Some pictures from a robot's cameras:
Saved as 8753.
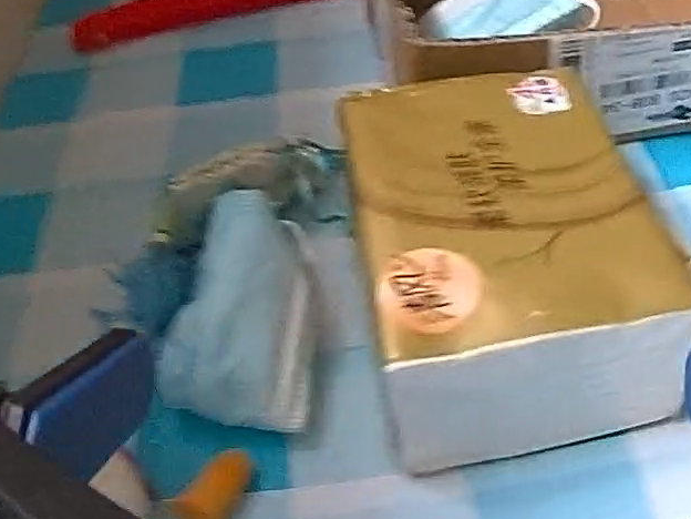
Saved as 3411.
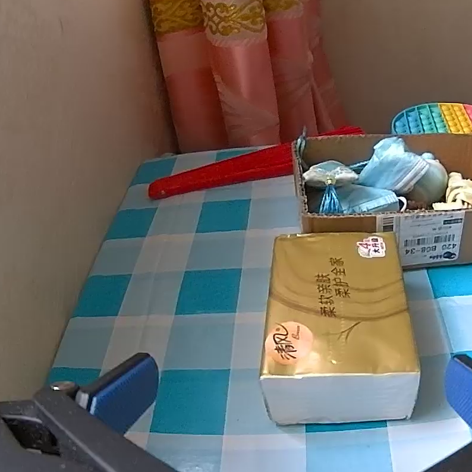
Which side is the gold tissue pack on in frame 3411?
right
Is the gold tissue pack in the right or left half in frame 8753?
right
